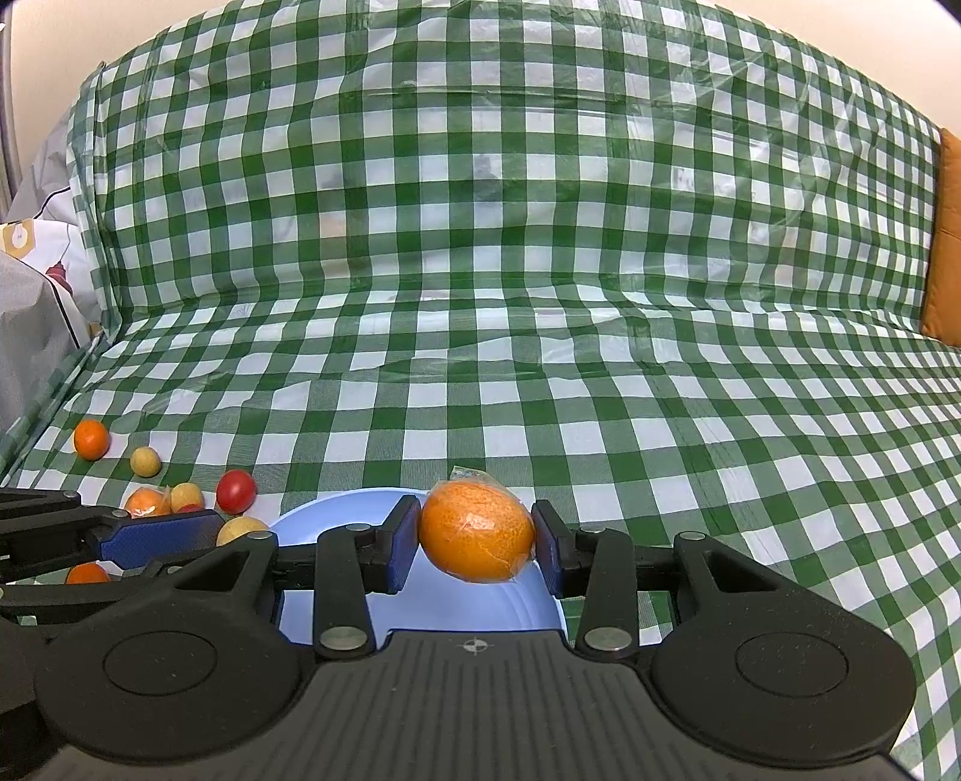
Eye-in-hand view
Prompt: I'm about to grab the orange fruit near (x=475, y=532). How wide is it? Round it. Spell it out.
Response: three centimetres

Prompt: between the plate and the red tomato near (x=235, y=489) which is further from camera
Response: the red tomato

Prompt: Can you tell how far the checked cloth is from the camera? Round it. Spell it out.
Response: fifty-three centimetres

Prompt: Give me the range from the camera to the orange fruit near (x=475, y=532). Round it. Spell it out.
Response: twelve centimetres

